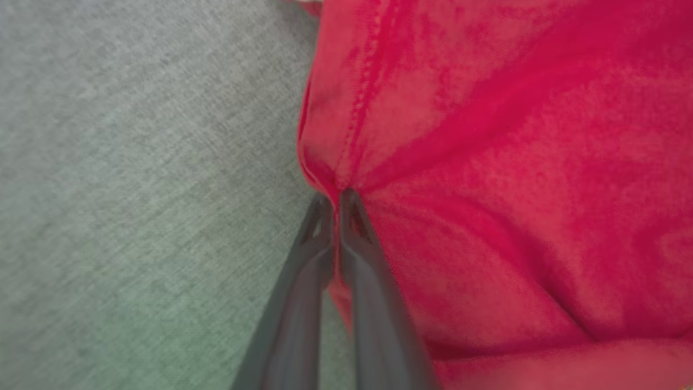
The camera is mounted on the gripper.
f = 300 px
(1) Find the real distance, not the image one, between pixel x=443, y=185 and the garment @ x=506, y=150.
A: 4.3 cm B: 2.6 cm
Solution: B
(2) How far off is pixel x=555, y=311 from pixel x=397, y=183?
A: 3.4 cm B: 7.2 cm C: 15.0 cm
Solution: B
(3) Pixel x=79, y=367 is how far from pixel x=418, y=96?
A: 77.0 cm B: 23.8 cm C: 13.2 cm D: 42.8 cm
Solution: C
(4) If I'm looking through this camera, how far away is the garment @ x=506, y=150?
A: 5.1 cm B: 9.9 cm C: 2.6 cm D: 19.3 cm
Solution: B
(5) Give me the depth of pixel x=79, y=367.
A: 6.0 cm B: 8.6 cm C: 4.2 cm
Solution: B
